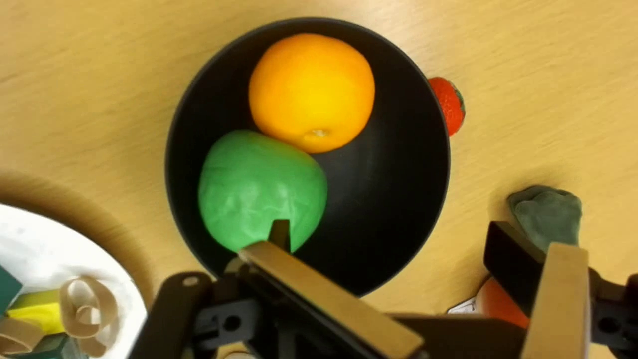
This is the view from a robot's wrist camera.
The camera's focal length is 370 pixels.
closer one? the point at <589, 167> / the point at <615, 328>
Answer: The point at <615, 328>.
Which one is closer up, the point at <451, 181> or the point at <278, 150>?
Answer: The point at <278, 150>.
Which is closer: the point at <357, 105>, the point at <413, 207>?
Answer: The point at <357, 105>.
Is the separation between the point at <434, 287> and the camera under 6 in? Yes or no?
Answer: No.
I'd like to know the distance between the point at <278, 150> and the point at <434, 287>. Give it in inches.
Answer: 9.7 in.
